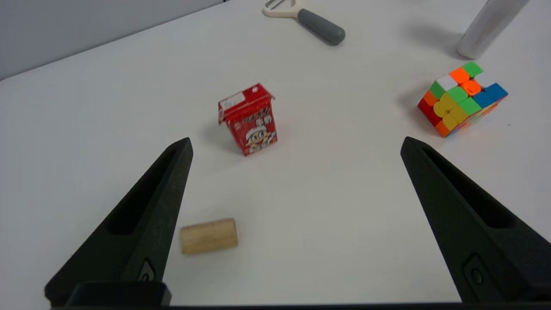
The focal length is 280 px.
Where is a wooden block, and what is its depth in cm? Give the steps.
Location: (211, 236)
Endpoints: (181, 241), (236, 231)
Apparent size = sqrt((236 - 181)**2 + (241 - 231)**2) = 56 px
Real size ~ 6.2 cm
Depth = focal length * real size / apparent size = 280 * 6.2 / 56 = 31.0 cm
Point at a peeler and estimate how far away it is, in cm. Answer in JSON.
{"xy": [322, 27], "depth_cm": 41.0}
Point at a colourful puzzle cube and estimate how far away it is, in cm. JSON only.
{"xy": [463, 95], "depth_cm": 30.6}
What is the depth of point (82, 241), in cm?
33.4
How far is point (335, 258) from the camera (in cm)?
30.5
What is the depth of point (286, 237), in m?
0.32
